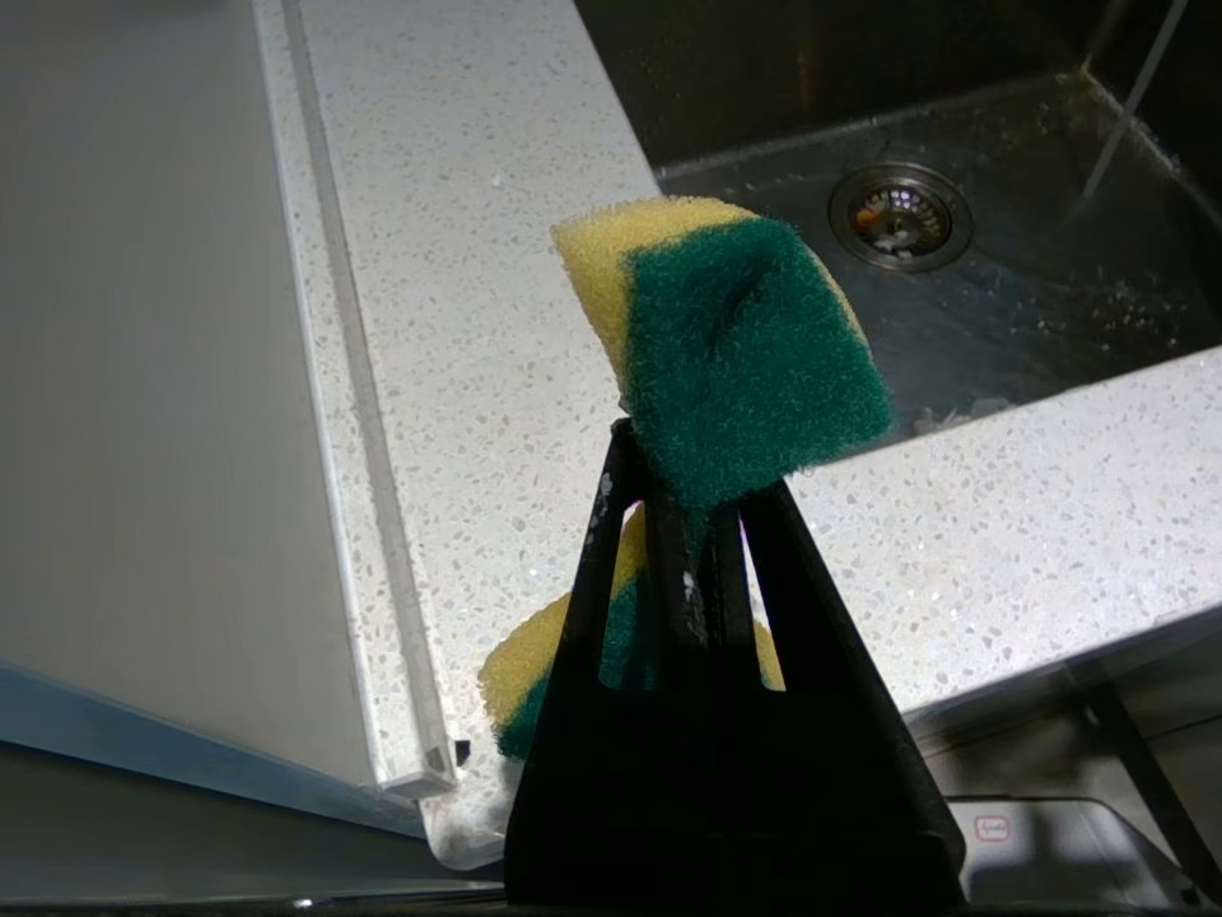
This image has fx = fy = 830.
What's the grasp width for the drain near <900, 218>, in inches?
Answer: It's about 4.5 inches across.
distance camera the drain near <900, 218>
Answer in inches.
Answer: 26.7 inches, roughly.
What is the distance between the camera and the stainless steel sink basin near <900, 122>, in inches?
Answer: 28.2 inches from the camera.
